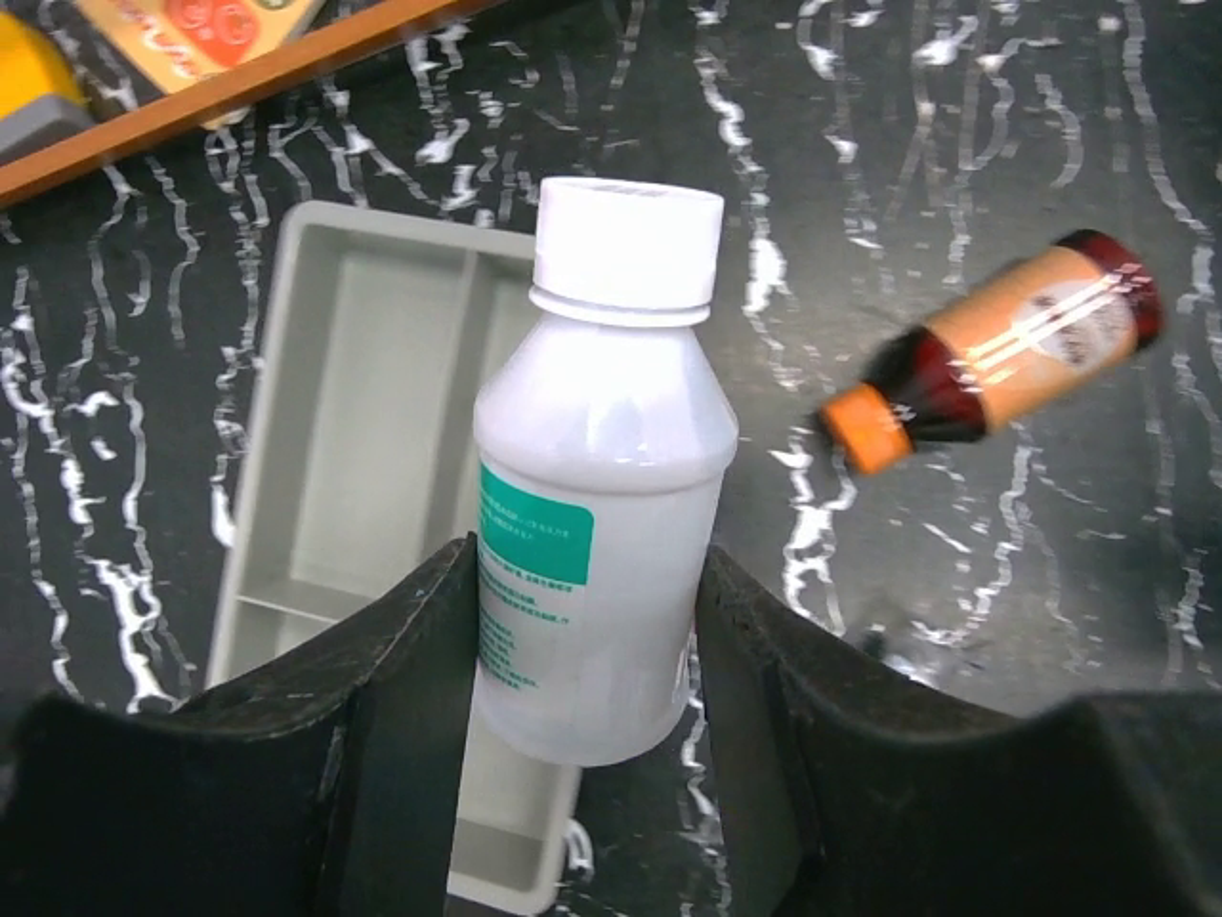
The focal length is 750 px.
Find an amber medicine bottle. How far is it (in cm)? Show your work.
Position in the image: (1075, 310)
Edges: (957, 303), (1023, 413)
Span in pixels = √((1023 - 957)² + (413 - 303)²) = 128 px
Physical span ≈ 4.0 cm
Distance = focal length · physical span / span in pixels = 750 · 4.0 / 128 = 23.4 cm
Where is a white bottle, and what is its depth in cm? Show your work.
Position in the image: (604, 421)
Edges: (482, 471), (724, 471)
Span in pixels = 724 - 482 = 242 px
Physical span ≈ 3.9 cm
Distance = focal length · physical span / span in pixels = 750 · 3.9 / 242 = 12.1 cm
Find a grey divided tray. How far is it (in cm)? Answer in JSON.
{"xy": [396, 310], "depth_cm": 29.8}
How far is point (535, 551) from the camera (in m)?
0.121
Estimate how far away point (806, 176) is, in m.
0.274
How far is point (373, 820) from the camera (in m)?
0.077
